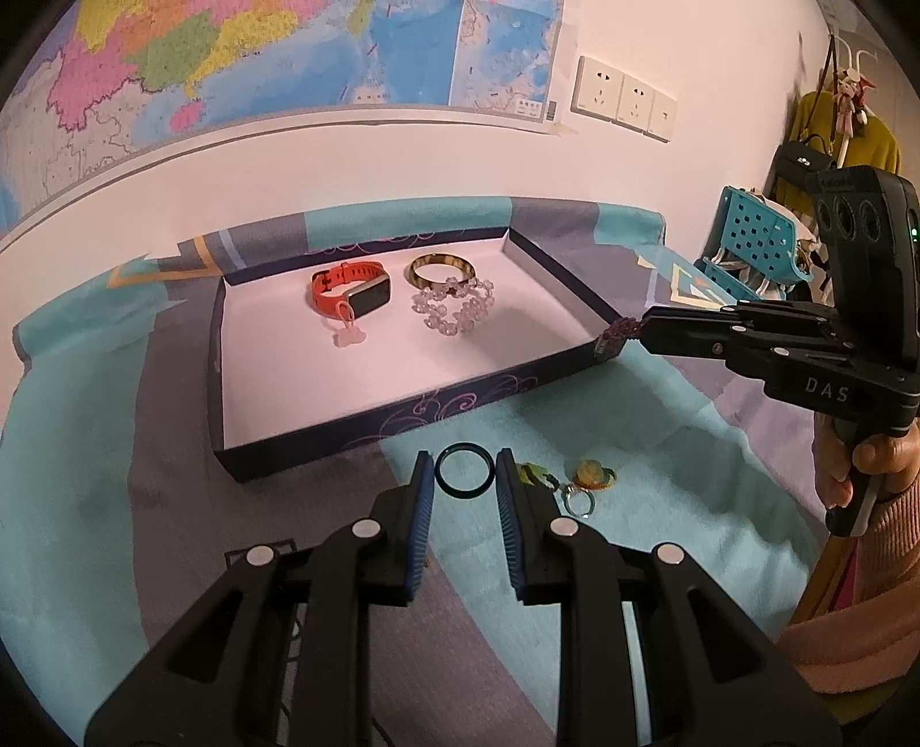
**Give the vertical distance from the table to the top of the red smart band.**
~2.4 cm

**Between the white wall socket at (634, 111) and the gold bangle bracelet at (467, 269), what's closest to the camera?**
the gold bangle bracelet

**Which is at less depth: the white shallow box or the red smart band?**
the white shallow box

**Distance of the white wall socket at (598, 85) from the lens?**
~33.9 cm

